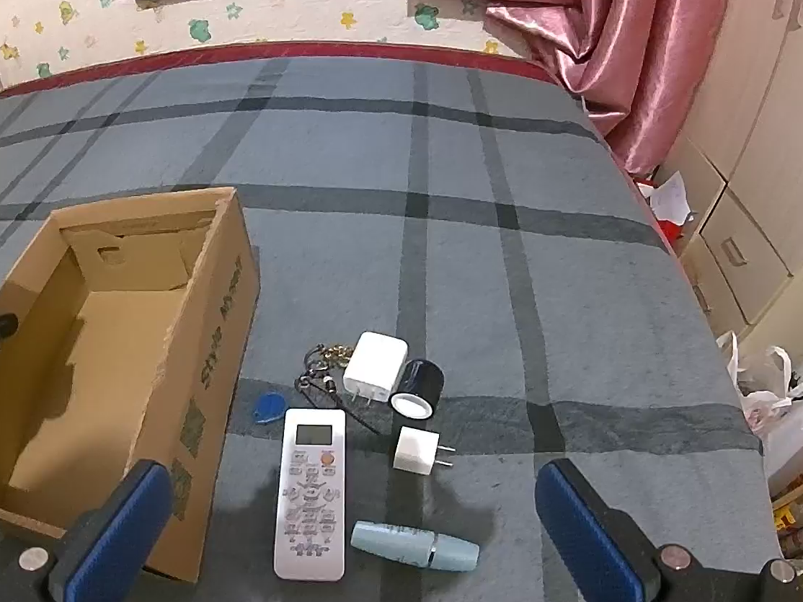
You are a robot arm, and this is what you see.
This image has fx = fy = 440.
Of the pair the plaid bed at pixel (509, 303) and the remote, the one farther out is the plaid bed.
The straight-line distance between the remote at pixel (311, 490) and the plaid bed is 271mm.
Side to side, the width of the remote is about 48mm.
